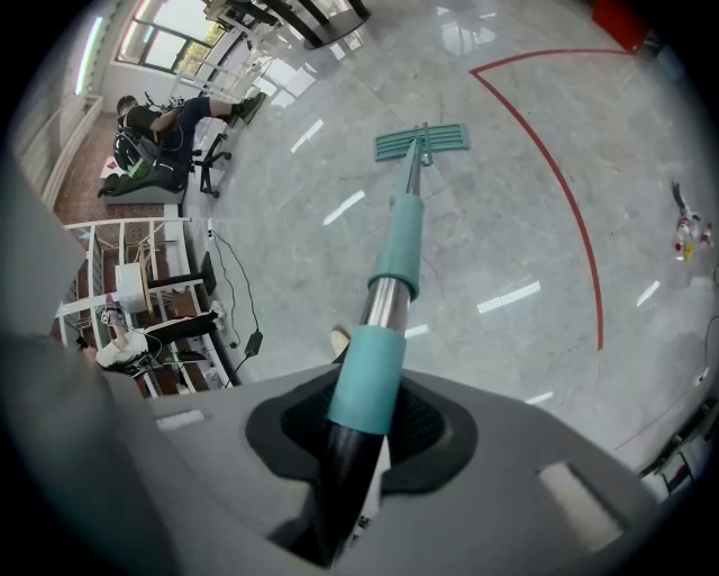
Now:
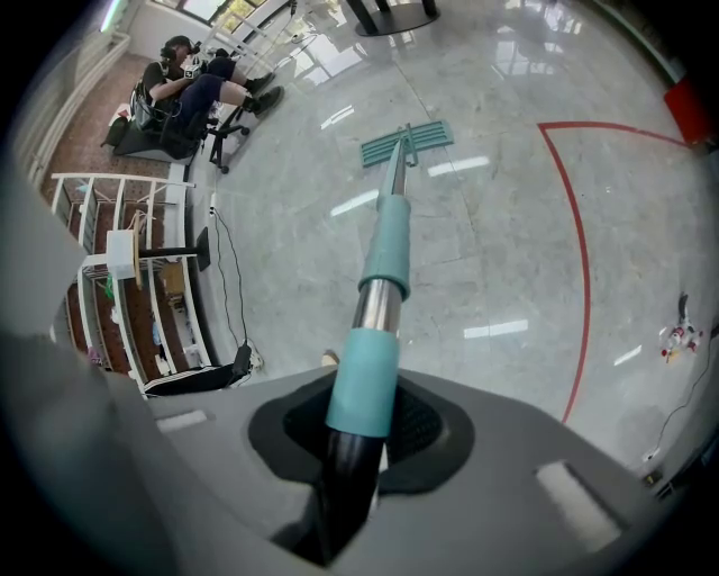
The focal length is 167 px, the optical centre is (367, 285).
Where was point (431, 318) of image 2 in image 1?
[423, 259]
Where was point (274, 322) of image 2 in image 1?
[281, 316]
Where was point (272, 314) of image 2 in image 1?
[278, 308]
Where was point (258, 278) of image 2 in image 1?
[261, 278]
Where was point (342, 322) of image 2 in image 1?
[341, 291]
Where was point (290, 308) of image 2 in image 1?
[293, 296]
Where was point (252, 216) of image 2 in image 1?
[247, 224]
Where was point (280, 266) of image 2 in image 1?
[278, 258]
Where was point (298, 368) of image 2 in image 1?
[311, 357]
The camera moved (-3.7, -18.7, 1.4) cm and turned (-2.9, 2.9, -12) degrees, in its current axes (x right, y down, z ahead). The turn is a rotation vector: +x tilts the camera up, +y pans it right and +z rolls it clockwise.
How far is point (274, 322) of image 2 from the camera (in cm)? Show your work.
Same point in image 1: (281, 316)
Lens distortion: too large to triangulate
Depth: about 87.3 cm
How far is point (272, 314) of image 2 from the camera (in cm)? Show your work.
Same point in image 1: (278, 308)
Lens distortion: too large to triangulate
Depth: about 87.0 cm
